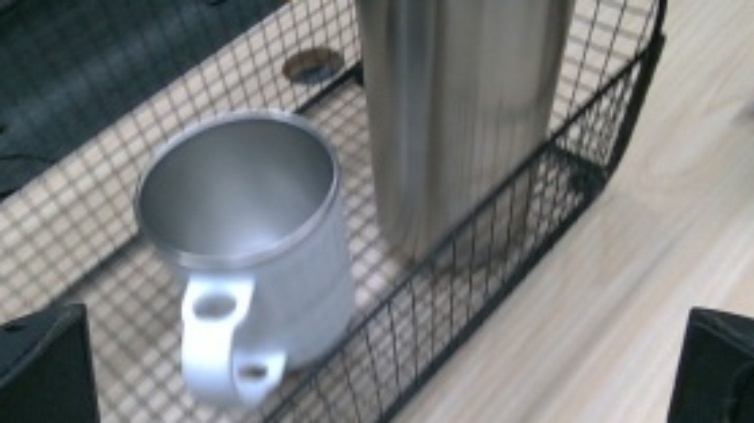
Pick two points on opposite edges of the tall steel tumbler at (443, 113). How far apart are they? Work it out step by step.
Physical size: about 8.0 cm
Edges: (370, 113), (549, 113)
Size in the image = 549 - 370 = 179 px
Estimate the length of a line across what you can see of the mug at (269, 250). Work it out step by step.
Physical size: about 7.5 cm
Edges: (179, 278), (346, 228)
Size in the image = sqrt((346 - 179)^2 + (278 - 228)^2) = 174 px
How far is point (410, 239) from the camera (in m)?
0.319
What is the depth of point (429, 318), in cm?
32.4
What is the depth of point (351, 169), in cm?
39.8
